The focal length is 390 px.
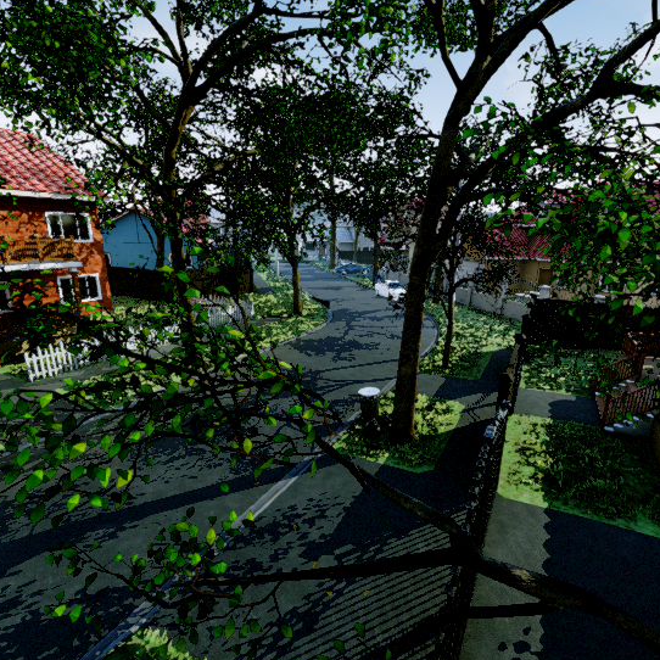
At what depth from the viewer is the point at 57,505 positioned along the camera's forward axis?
8.24 meters

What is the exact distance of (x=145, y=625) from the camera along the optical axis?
5.72 meters

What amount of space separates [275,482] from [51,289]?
1717 centimetres

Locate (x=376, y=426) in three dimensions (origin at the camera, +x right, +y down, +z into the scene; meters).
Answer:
(1.33, 2.71, 10.72)

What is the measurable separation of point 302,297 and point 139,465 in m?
24.8

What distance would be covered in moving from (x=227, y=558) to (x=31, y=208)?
19.1m

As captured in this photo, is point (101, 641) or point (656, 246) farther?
point (101, 641)

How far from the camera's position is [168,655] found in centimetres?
525

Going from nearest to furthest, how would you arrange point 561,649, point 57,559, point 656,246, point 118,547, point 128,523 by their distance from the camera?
1. point 656,246
2. point 57,559
3. point 561,649
4. point 118,547
5. point 128,523

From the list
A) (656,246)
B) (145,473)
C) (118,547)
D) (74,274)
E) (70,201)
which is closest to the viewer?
(656,246)

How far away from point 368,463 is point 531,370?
9.76 metres

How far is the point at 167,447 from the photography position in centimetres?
1039

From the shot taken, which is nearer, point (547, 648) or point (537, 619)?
point (547, 648)

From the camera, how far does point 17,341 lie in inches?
58.2

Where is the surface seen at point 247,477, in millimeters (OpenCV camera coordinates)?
(-1889, 3457, 9090)

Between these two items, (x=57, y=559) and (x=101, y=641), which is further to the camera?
(x=101, y=641)

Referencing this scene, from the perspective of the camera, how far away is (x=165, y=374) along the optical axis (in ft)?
5.54

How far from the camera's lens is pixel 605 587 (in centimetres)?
582

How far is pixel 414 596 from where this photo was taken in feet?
19.3

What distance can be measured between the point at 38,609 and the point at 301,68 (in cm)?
1341

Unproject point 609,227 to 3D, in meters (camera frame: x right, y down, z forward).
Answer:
(1.12, -0.41, 1.50)

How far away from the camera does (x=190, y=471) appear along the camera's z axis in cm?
935

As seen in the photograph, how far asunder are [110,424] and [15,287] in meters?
11.3
